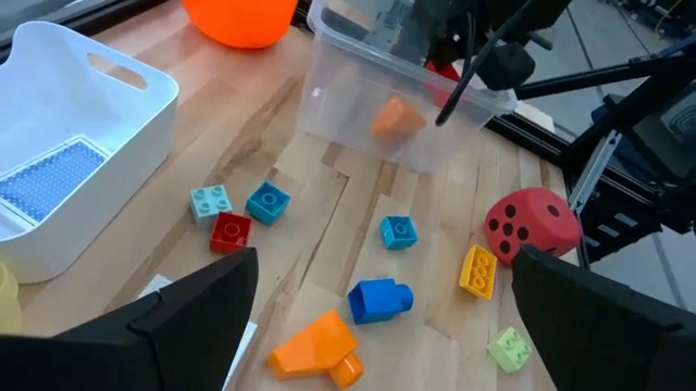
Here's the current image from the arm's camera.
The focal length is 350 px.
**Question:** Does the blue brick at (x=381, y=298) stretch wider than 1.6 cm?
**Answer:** yes

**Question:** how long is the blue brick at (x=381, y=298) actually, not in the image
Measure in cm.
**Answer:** about 6.2 cm

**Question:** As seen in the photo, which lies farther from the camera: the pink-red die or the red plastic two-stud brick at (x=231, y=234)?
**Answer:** the pink-red die

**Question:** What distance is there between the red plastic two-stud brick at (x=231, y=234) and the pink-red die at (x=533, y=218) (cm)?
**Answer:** about 33.6 cm

